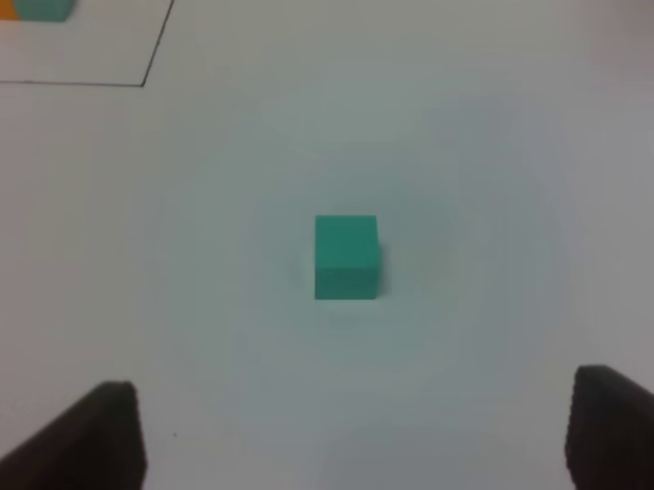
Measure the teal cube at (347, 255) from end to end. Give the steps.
Physical size: about 5.4 cm
Edge pixels: (347, 215), (347, 299)
Size in pixels = 299 - 215 = 84 px
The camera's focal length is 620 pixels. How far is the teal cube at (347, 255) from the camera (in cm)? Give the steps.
Distance from the camera = focal length * physical size / size in pixels = 620 * 5.4 / 84 = 39.9 cm
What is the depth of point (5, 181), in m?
0.458
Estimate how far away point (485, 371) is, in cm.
38.1
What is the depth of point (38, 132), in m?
0.490
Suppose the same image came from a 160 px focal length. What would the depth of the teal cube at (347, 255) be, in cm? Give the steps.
Distance from the camera = focal length * physical size / size in pixels = 160 * 5.4 / 84 = 10.3 cm
